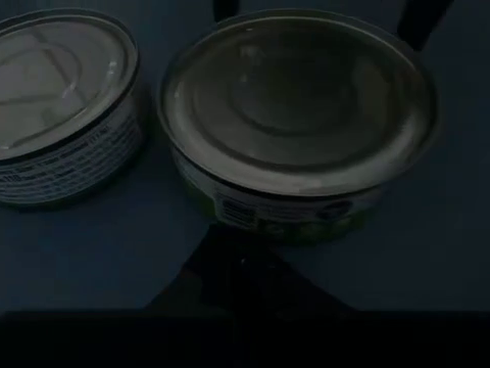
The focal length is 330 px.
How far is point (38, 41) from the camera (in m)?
0.131
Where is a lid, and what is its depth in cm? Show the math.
Position in the image: (297, 102)
Endpoints: (160, 103), (434, 103)
Apparent span = 434 − 160 = 274 px
Actual span ≈ 7.8 cm
Distance = focal length × actual span ÷ apparent span = 330 × 7.8 ÷ 274 = 9.4 cm
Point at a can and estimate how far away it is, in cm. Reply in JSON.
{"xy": [28, 102], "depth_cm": 11.3}
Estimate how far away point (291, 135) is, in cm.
9.2
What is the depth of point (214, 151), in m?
0.091
